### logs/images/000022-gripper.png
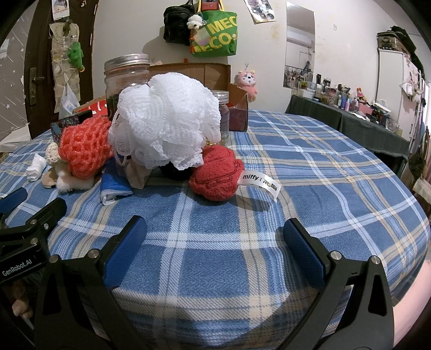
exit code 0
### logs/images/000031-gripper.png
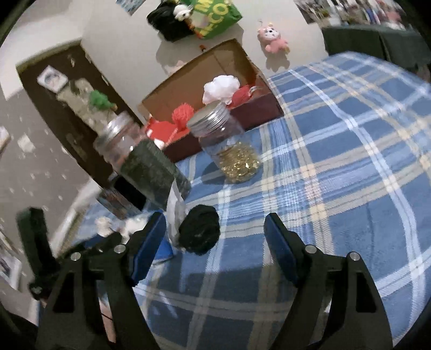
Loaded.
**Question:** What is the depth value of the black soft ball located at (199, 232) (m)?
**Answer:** 0.133

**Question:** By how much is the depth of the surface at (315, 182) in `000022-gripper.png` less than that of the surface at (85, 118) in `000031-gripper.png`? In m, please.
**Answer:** 0.816

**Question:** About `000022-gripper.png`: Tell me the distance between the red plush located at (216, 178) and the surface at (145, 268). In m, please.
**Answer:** 0.077

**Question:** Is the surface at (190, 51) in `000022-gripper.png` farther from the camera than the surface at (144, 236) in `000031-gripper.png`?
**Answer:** Yes.

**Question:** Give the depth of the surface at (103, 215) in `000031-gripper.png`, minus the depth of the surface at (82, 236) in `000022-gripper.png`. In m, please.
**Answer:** 0.271

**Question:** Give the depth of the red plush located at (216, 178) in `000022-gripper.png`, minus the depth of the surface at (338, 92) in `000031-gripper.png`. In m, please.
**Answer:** -0.050

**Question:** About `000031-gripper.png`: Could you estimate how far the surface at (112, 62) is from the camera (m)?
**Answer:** 1.108

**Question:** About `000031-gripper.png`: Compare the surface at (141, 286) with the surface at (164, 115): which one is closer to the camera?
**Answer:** surface at (141, 286)

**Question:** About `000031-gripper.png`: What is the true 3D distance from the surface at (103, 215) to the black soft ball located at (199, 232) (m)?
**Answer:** 0.364

